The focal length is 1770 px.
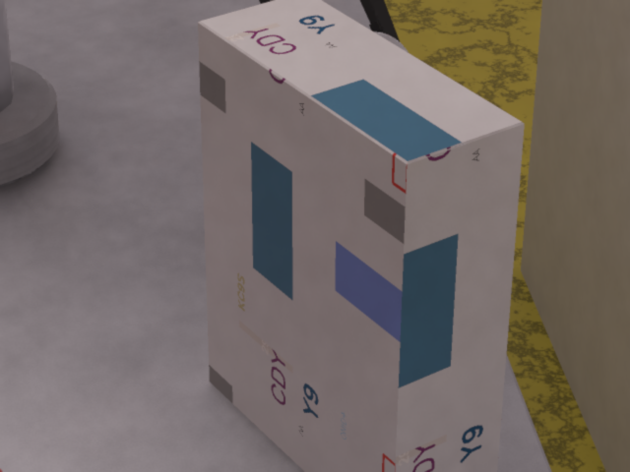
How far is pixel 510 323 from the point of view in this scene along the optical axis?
2077 millimetres

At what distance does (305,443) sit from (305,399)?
26 mm

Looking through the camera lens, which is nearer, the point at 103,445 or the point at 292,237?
the point at 292,237

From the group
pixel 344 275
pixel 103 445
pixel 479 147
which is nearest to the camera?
pixel 479 147

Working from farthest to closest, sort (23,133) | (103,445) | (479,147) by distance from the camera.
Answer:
1. (23,133)
2. (103,445)
3. (479,147)

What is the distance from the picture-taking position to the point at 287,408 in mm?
838

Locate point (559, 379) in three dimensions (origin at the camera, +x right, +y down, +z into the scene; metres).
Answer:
(0.275, 0.161, 1.984)

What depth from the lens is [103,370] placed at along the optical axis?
2.994 feet

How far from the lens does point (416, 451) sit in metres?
0.772

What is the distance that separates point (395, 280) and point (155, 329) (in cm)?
25.4

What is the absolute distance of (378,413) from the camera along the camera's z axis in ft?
2.513

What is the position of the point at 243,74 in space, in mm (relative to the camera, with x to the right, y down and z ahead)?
(-31, -71, 775)

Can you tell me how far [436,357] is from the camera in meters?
0.751

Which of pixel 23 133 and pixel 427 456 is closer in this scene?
pixel 427 456

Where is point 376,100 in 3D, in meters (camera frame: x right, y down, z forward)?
(0.025, -0.056, 0.731)

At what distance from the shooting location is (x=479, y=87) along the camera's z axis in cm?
259.1

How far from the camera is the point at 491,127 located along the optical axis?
0.712 metres

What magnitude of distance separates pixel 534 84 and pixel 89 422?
1806mm

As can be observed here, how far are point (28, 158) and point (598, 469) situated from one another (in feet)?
3.137

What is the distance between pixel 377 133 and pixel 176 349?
262 millimetres

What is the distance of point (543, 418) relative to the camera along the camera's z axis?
192.3 centimetres

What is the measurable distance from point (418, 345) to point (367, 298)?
29mm

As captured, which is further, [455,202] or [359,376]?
[359,376]
